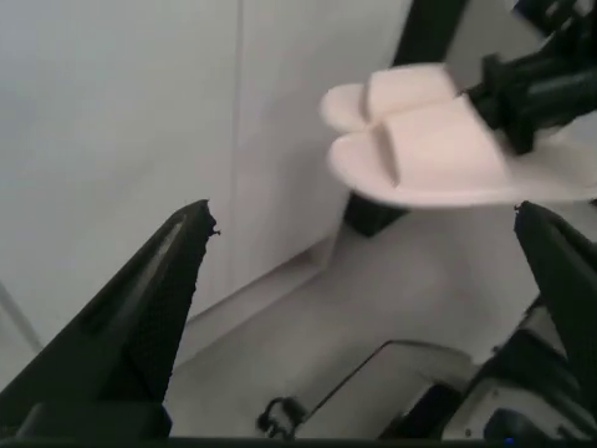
The camera is separated from the held white slippers near (x=459, y=149) by 23.3cm.
The depth of the point at (x=299, y=178) is 52.8cm.
Of the point at (x=153, y=158) and the point at (x=19, y=156), the lower depth value goes to the point at (x=19, y=156).
Between the point at (x=299, y=178) and the held white slippers near (x=459, y=149), the distance is 30.9cm.
distance from the point at (x=19, y=156) to the point at (x=153, y=158) is roughly 9.6cm
The point at (x=234, y=88) is at a depth of 36.8cm.
Comparing the point at (x=169, y=93) and the point at (x=120, y=40), the smaller distance from the camera belongs to the point at (x=120, y=40).
